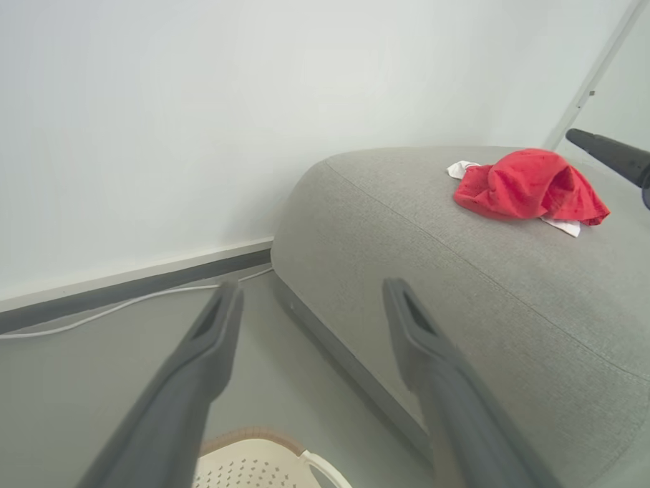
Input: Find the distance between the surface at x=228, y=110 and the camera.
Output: 57.1 cm
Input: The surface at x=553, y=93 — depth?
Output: 135.8 cm
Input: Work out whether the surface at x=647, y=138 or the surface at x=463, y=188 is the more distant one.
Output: the surface at x=647, y=138
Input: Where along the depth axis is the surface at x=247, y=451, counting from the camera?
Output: 36.1 cm
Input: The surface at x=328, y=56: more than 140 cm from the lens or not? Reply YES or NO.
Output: NO
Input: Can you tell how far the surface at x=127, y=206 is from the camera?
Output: 55.5 cm
